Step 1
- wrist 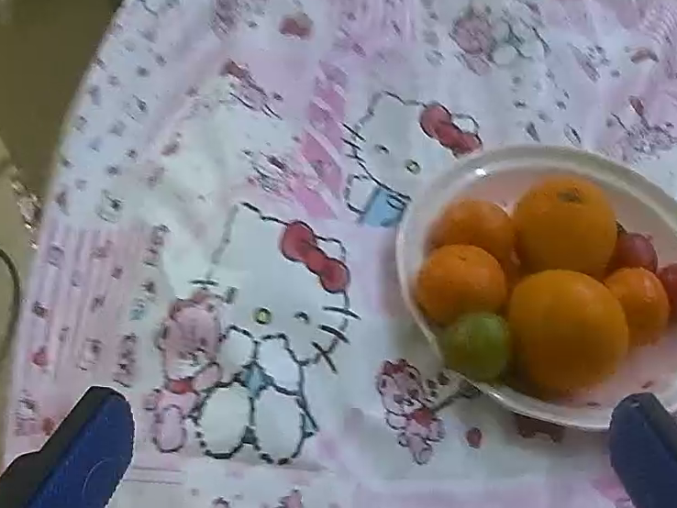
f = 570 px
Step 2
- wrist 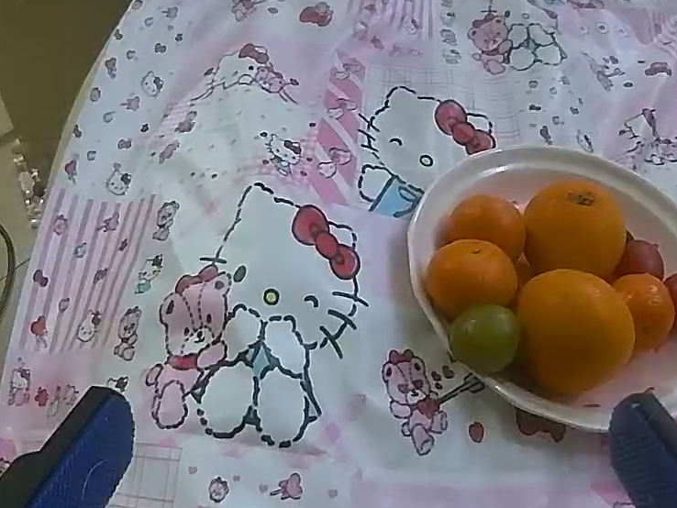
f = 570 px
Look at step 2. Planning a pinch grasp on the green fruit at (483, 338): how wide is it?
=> Around 3.2 cm
